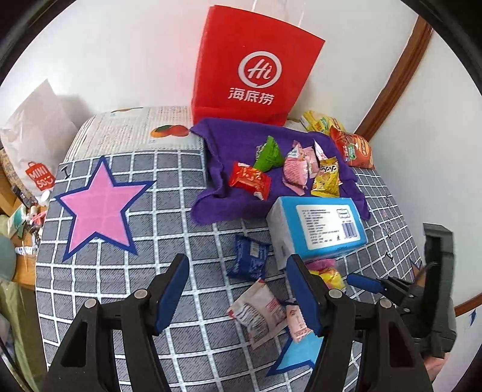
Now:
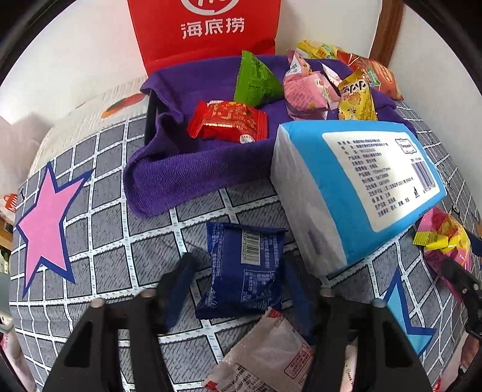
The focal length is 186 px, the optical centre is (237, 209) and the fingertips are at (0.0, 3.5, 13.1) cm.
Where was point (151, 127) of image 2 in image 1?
[208, 173]
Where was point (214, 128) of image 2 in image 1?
[243, 184]
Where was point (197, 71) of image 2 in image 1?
[231, 129]
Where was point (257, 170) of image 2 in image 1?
[261, 214]
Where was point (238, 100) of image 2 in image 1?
[257, 168]
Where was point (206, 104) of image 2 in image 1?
[238, 164]
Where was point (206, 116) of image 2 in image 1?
[239, 174]
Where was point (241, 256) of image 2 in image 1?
[250, 252]
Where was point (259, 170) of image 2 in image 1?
[262, 214]
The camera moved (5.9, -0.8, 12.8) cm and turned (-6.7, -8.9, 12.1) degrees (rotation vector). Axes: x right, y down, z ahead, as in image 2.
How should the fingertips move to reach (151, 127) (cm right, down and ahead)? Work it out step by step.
Match in image 1: (208, 173)
Lens distortion: too large to triangulate
Estimated depth ≈ 13.6 cm
Right of the camera ≈ -7.4 cm
Down from the camera ≈ -7.0 cm
From the fingertips = (right, down, depth) - fingertips = (-7.4, -7.0, 13.6) - (0.0, 3.5, 13.1) = (-7.4, -10.5, 0.5) cm
Between the fingers? no
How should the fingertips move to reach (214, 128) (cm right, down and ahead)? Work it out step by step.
Match in image 1: (243, 184)
Lens distortion: small
Corrected for the turn = (243, 184) rotated by (6.7, 8.9, -12.1) degrees = (265, 157)
Disparity in x = 265 - 214 = 51 px
Pixels from centre = 265 - 237 = 28 px
Depth = (focal length * move right - pixels from centre * move ahead) / disparity = (186 * 5.9 - 28 * 12.8) / 51 = (1097.4 - 358.4) / 51 = 739 / 51 = 14.5 cm
Right of the camera ≈ -1.9 cm
Down from the camera ≈ -6.8 cm
From the fingertips = (right, down, depth) - fingertips = (-1.9, -6.8, 14.5) - (0.0, 3.5, 13.1) = (-1.9, -10.3, 1.4) cm
Between the fingers? no
